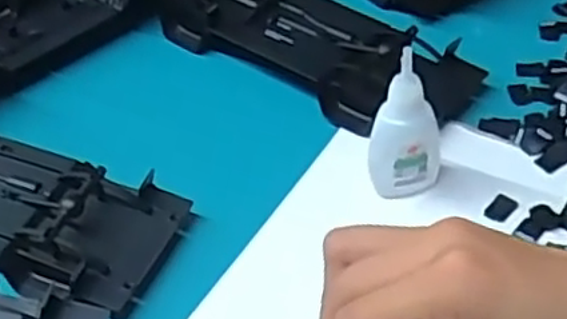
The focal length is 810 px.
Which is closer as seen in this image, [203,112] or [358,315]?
[358,315]

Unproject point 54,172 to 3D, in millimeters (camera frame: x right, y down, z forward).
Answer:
(-117, 7, 408)

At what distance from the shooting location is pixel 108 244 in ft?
1.249

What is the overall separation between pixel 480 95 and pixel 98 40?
0.774 ft

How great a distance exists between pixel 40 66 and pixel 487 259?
12.75 inches

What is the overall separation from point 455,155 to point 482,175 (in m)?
0.019

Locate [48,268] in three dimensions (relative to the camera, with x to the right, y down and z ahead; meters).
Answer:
(-0.112, 0.052, 0.379)

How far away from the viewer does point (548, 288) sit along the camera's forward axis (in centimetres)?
27.4

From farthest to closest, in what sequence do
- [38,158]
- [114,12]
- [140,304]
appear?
1. [114,12]
2. [38,158]
3. [140,304]

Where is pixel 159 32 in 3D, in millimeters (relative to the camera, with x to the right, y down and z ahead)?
(-79, -81, 518)

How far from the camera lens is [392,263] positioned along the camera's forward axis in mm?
296

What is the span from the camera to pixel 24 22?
508mm

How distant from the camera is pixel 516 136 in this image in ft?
1.436

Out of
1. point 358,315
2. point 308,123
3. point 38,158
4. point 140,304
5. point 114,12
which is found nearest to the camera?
point 358,315

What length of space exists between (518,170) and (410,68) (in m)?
0.092

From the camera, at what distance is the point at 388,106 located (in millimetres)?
381

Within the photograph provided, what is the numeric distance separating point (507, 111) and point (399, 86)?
0.350ft

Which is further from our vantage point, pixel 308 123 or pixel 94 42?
pixel 94 42

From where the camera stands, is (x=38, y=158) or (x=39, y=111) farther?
(x=39, y=111)

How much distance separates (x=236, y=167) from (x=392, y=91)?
0.394 feet

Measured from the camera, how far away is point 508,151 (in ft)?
1.411

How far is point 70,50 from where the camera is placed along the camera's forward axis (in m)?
0.505

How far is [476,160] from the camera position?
0.426 meters
